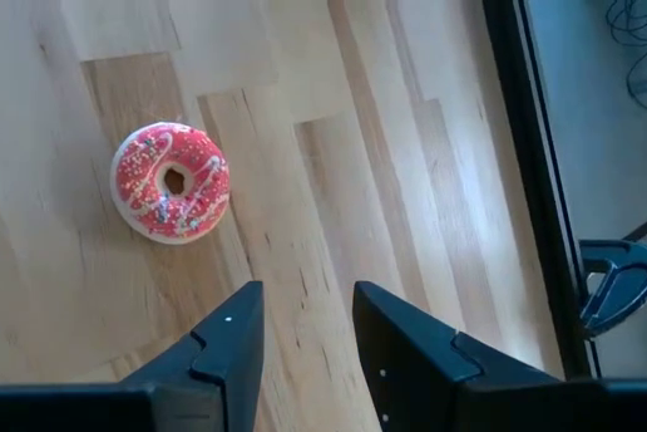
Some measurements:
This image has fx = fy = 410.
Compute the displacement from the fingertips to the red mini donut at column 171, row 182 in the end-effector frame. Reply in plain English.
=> Estimate: 2.1 inches left, 0.6 inches up and 2.6 inches forward.
